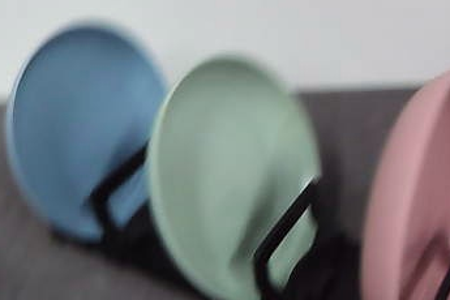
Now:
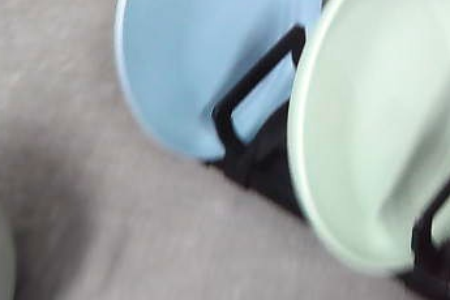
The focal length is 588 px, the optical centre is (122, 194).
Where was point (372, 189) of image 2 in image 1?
[221, 241]
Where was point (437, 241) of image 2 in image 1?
[277, 284]
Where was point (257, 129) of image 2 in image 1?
[130, 218]
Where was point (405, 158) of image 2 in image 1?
[244, 219]
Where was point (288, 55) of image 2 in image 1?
hidden
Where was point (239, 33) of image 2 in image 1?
[111, 140]
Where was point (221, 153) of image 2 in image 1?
[99, 234]
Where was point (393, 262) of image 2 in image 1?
out of view
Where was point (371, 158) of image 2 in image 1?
[217, 215]
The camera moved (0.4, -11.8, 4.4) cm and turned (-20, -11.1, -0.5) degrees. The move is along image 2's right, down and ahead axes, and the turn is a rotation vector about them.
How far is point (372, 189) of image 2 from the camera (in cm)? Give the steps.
Same point in image 1: (221, 241)
Lens distortion: small
Without the rotation = (221, 241) rotated by (20, 11.1, 0.5) degrees = (351, 29)
Shift in y = 29 − 189 = -160 px
Pixels from centre = 29 − 194 = -165 px
Depth = (focal length × move down − pixels from centre × move ahead) ÷ shift = (588 × (-11.8) − (-165) × 4.4) ÷ (-160) = (-6938.4 − (-726)) ÷ (-160) = -6212.4 ÷ (-160) = 38.8 cm
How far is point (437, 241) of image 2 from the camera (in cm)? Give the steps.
Same point in image 1: (277, 284)
Lens distortion: small
Without the rotation = (277, 284) rotated by (20, 11.1, 0.5) degrees = (410, 77)
Shift in y = 77 − 241 = -164 px
Pixels from centre = 77 − 194 = -117 px
Depth = (focal length × move down − pixels from centre × move ahead) ÷ shift = (588 × (-11.8) − (-117) × 4.4) ÷ (-164) = (-6938.4 − (-514.8)) ÷ (-164) = -6423.6 ÷ (-164) = 39.2 cm
